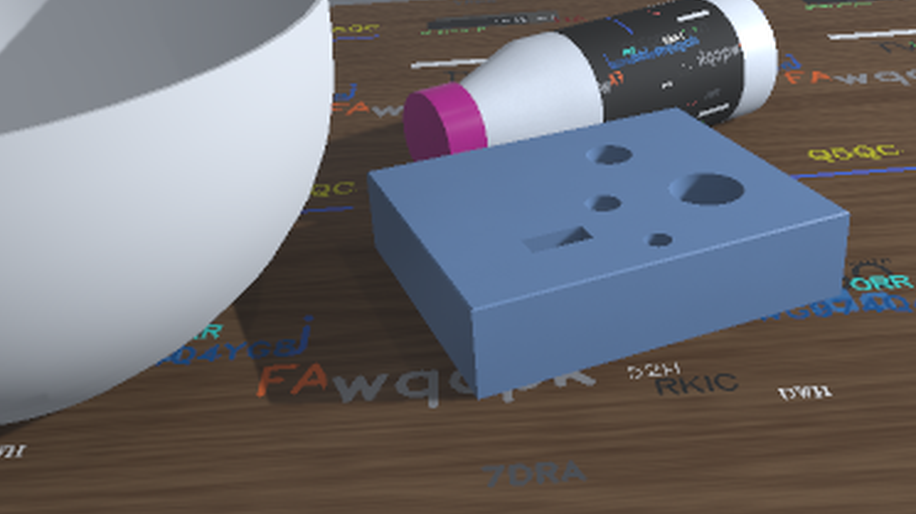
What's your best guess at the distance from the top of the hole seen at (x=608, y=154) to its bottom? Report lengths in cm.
0.5

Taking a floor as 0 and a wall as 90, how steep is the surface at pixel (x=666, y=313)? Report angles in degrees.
90

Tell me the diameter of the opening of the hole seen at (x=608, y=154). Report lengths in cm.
1.3

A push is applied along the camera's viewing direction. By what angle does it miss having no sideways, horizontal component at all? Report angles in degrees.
61

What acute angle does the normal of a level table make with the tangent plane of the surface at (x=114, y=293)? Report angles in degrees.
20

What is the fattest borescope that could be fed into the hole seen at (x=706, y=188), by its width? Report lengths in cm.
2.0

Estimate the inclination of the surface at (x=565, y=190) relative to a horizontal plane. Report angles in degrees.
0

